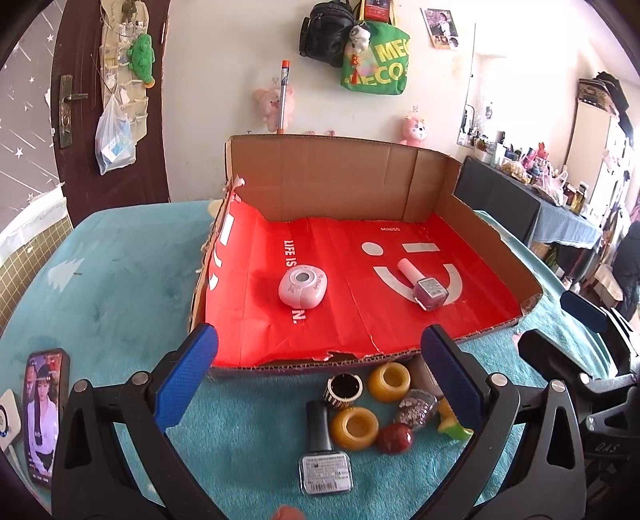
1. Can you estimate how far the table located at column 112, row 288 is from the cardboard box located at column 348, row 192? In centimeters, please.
Around 36.9 cm.
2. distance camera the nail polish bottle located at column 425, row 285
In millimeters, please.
Around 263 mm.
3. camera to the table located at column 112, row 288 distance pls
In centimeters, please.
Around 23.0 cm.
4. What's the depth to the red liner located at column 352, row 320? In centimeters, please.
Around 23.9 cm.
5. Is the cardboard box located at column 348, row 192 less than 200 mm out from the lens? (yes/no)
No.
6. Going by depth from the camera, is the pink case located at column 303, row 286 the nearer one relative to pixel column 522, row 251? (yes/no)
Yes.
